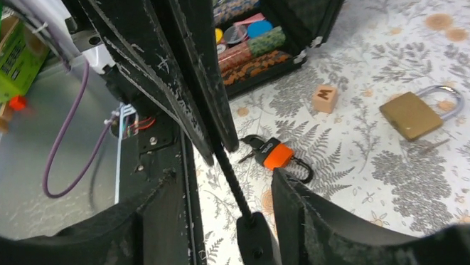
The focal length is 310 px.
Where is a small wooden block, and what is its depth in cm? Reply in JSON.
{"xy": [326, 97], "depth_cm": 47.0}
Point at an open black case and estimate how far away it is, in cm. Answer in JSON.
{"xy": [298, 3], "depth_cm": 56.5}
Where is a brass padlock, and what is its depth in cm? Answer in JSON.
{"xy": [411, 114], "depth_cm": 42.7}
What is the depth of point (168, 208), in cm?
11.6
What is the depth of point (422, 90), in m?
0.45
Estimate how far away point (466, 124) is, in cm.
41.1
